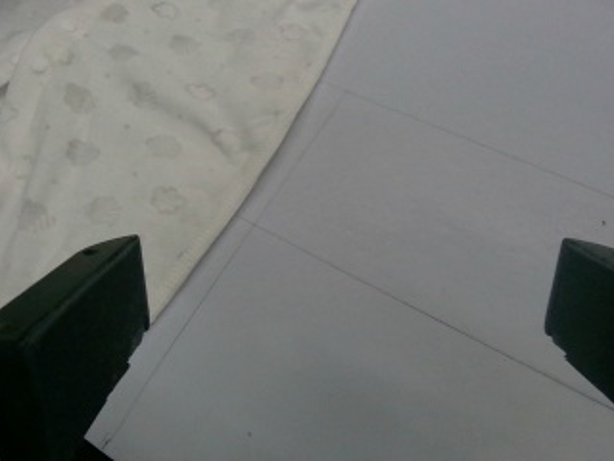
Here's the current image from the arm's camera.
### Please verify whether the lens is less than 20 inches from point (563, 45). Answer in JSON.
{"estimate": true}

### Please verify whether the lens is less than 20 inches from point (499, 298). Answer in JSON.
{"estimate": true}

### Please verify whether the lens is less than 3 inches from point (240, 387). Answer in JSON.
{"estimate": false}

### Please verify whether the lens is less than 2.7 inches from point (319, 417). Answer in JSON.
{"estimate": false}

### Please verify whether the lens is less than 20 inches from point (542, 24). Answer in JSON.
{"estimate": true}

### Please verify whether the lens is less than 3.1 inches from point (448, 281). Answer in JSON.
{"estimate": false}

